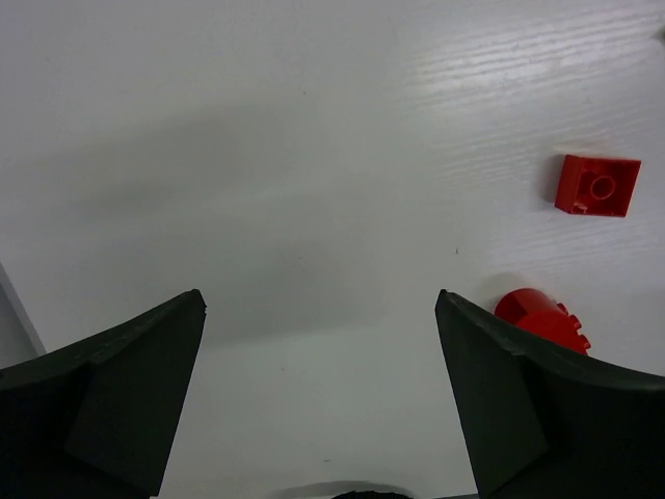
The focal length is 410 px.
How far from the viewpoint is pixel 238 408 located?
0.31 metres

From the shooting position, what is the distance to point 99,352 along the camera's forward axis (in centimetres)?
9.0

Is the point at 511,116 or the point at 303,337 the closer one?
the point at 511,116

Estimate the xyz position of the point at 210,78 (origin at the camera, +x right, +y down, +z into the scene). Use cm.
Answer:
(-7.2, -9.8, 23.2)

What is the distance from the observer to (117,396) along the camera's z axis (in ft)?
0.30

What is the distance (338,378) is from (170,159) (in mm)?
186

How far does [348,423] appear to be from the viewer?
306mm

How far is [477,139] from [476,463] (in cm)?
18.1

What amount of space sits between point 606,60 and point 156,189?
10.65 inches

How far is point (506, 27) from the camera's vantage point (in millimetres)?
217

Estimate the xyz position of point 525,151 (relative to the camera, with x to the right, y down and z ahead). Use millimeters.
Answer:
(111, -58, 237)

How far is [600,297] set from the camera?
0.867ft

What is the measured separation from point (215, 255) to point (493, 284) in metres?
0.18

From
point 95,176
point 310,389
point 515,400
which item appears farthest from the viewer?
point 310,389

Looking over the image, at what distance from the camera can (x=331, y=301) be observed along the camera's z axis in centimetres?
27.4

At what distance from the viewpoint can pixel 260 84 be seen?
9.13 inches

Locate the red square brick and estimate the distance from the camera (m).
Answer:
[597,186], 0.223 m

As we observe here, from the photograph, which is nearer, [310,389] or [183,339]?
[183,339]
